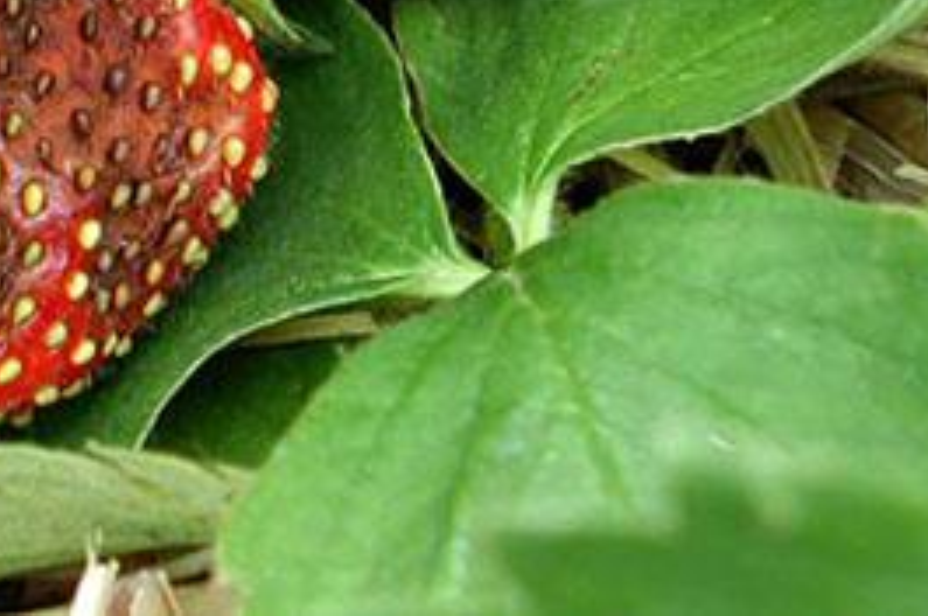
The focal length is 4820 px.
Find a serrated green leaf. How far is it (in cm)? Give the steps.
Pixel: (299, 225)
Opposite edges: (124, 442), (404, 82)
Size in the image = √((404 - 124)² + (442 - 82)²) = 456 px
Physical size ≈ 3.0 cm
Depth = focal length × physical size / size in the image = 4820 × 3.0 / 456 = 31.7 cm
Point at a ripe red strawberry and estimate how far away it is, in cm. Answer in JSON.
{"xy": [22, 127], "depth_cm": 30.8}
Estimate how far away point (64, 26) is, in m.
0.310
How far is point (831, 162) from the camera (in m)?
0.341
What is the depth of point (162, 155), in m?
0.309
